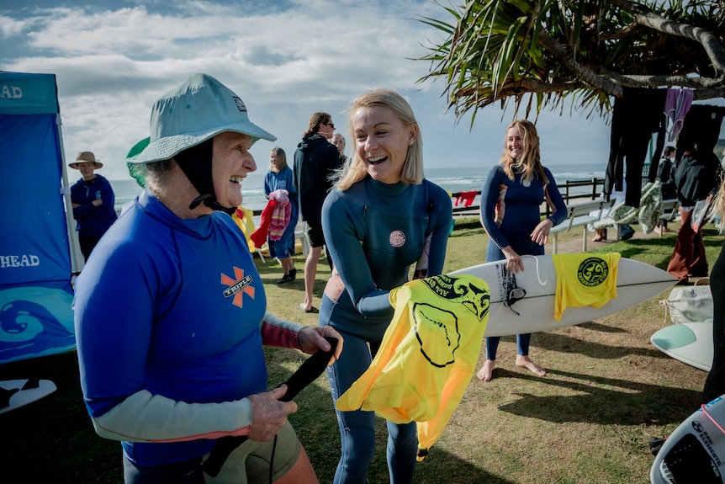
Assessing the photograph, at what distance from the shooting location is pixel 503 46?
272 inches

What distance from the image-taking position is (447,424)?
3.22 m

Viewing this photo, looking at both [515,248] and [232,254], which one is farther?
[515,248]

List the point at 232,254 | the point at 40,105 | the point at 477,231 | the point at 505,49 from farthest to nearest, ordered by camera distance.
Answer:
the point at 477,231 → the point at 505,49 → the point at 40,105 → the point at 232,254

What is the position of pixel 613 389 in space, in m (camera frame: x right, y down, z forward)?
(2.13, 1.25, 3.66)

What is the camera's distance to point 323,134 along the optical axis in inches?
221

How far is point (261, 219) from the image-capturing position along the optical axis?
7.57 metres

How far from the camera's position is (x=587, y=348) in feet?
14.8

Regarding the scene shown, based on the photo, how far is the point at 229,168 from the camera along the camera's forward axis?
1.29 m

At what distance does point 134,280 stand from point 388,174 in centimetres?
129

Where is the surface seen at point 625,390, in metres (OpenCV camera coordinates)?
(2.22, 1.25, 3.63)

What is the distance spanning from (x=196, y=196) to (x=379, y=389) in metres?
0.91

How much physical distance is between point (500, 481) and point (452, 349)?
152cm

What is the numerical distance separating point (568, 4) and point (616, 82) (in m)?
1.56

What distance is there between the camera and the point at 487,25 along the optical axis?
7.42 m

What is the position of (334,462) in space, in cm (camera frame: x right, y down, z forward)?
(-19, 146, 286)

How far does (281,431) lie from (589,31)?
9.16 m

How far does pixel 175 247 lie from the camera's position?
1.20 meters

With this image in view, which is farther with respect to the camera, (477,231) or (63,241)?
(477,231)

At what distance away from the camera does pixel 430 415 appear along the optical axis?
1.56 metres

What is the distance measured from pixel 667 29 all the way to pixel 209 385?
8.93 m

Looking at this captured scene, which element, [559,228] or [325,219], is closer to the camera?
[325,219]

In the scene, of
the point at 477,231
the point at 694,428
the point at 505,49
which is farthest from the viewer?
the point at 477,231
